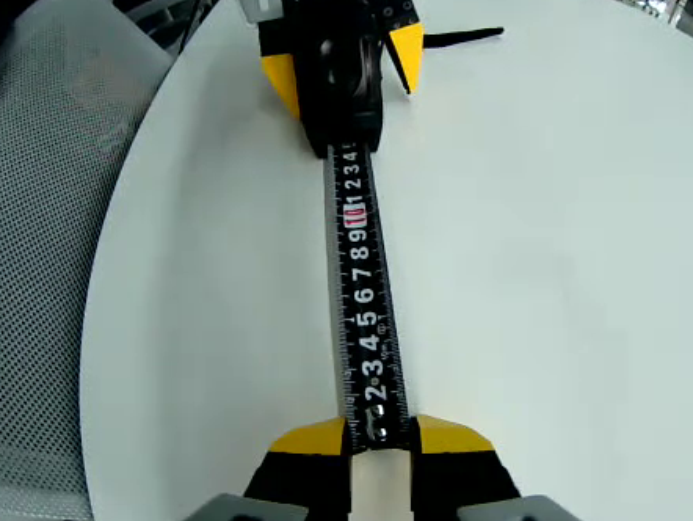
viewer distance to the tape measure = 12cm
